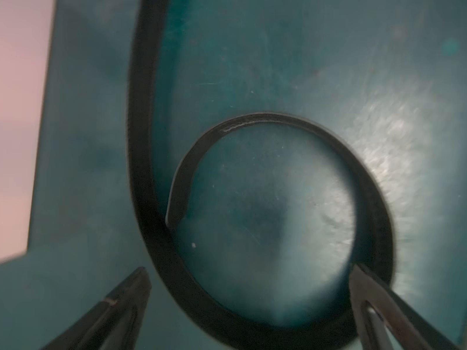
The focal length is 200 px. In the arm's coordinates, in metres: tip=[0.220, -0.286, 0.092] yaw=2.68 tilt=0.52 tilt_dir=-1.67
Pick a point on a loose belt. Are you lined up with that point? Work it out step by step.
Loose belt: at (143, 136)
Spot straight below the gripper: (262, 233)
Gap right in the picture ~ -0.114 m
Gap up in the picture ~ 0.083 m
Picture right, in the arm's axes = (cos(yaw), sin(yaw)) = (cos(2.68), sin(2.68)) = (-0.895, 0.445)
Picture up, in the arm's axes = (-sin(yaw), cos(yaw)) = (-0.445, -0.895)
Move = gap right * picture right + gap up * picture up = -0.114 * (-0.895, 0.445) + 0.083 * (-0.445, -0.895) = (0.065, -0.125) m
Goal = tip + move = (0.220, -0.286) + (0.065, -0.125) = (0.285, -0.411) m
Length of the move = sqrt(0.065**2 + (-0.125)**2) = 0.141 m
Lined up (within 0.02 m)? 0.141 >= 0.02, so no
